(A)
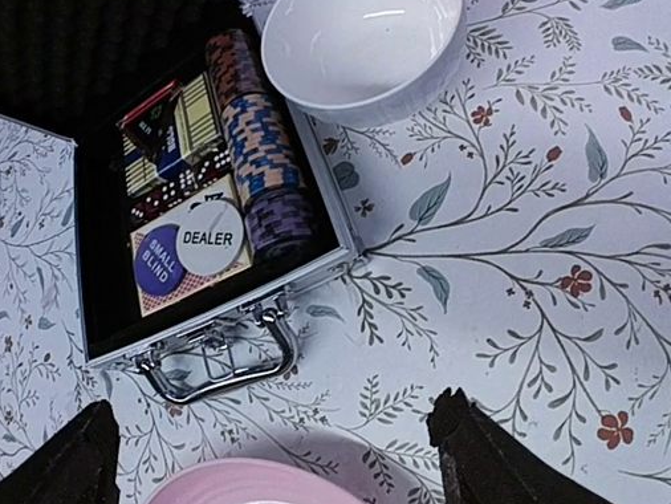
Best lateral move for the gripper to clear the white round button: right.
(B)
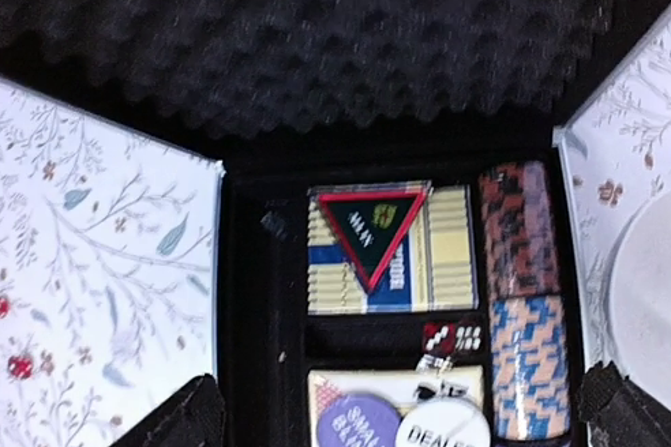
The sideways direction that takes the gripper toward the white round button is right.
